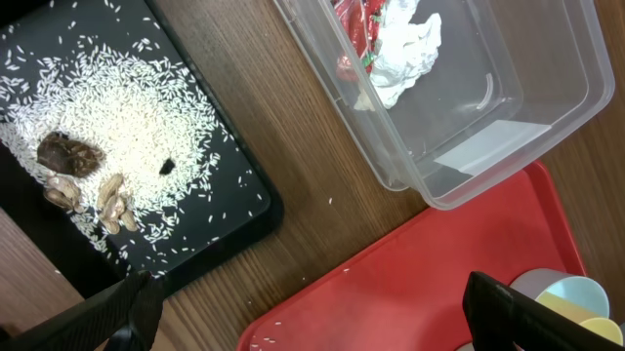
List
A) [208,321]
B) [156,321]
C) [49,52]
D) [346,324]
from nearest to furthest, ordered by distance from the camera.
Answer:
1. [156,321]
2. [49,52]
3. [208,321]
4. [346,324]

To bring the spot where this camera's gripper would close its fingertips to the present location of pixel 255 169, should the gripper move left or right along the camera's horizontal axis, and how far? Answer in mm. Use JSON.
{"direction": "left", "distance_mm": 55}

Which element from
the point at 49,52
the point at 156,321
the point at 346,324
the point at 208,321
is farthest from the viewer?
the point at 346,324

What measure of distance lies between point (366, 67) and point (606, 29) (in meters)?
0.310

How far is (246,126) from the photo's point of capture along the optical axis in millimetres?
307

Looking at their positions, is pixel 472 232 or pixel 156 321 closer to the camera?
pixel 156 321

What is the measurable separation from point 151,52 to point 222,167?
11.9cm

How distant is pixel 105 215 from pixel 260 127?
16.5 cm

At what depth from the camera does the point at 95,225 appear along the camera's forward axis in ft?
0.966

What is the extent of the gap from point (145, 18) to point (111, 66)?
52mm

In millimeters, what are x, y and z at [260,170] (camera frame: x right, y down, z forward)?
(-52, -6, 314)

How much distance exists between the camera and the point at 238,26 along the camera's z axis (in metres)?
0.290

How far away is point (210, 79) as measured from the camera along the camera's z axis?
0.964 feet

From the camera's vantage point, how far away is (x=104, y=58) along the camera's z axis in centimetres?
27.5

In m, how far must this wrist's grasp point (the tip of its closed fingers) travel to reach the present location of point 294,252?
0.246

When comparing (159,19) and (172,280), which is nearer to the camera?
(159,19)

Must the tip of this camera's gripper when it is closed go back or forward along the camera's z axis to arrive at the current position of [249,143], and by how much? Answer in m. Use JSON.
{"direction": "forward", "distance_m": 0.215}

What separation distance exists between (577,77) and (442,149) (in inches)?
4.89

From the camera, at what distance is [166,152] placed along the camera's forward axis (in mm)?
295

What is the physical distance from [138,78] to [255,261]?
0.680ft

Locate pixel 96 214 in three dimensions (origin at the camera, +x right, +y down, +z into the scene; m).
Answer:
(-0.202, 0.035, 0.293)

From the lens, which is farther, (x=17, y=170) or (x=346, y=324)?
(x=346, y=324)

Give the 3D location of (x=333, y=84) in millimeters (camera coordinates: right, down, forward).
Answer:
(20, -91, 313)

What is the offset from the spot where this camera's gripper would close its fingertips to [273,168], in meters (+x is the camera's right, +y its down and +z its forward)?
(-0.038, -0.042, 0.223)

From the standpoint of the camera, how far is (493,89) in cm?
34.4

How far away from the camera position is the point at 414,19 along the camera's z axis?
1.005ft

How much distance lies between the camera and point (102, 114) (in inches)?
11.05
